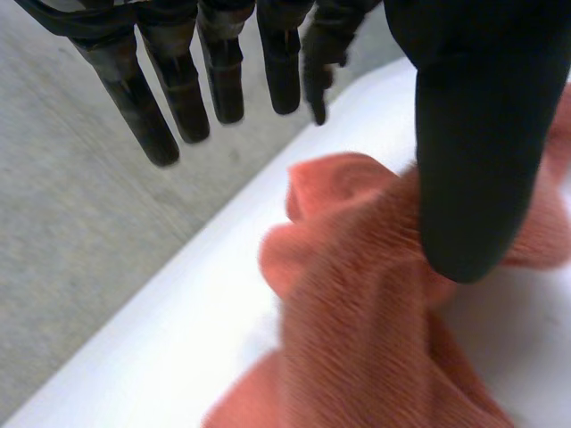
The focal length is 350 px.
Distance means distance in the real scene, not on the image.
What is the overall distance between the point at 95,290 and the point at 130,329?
15.4 centimetres

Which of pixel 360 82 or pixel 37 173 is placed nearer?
pixel 37 173

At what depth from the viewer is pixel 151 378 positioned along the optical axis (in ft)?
1.379

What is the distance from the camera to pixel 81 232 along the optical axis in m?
0.662

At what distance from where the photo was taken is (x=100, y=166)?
675 mm

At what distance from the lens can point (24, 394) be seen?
624 mm

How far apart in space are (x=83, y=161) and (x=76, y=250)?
6.62 inches

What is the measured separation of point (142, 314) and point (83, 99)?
0.417 m

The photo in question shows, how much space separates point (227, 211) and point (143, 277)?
0.221 m

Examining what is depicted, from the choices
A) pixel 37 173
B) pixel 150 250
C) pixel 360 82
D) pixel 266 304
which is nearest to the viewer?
pixel 266 304

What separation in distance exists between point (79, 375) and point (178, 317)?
227 mm

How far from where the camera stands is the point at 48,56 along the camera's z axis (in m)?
0.626

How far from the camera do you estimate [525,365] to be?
186 millimetres

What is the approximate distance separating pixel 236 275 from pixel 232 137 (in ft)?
1.397

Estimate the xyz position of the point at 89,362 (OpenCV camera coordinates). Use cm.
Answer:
(-33.0, 24.5, 58.3)

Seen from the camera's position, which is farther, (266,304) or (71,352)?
(71,352)

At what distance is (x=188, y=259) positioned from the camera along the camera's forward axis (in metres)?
0.672

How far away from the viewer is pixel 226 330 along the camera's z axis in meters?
0.396

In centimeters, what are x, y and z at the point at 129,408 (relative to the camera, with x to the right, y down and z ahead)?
(-18.0, 22.1, 39.8)

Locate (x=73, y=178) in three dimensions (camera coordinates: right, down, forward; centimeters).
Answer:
(-39.9, -7.2, 65.3)

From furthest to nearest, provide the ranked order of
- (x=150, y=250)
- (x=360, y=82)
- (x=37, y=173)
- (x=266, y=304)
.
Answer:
(x=360, y=82) > (x=150, y=250) > (x=37, y=173) > (x=266, y=304)

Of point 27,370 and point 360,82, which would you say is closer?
point 27,370

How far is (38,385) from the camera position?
634 mm
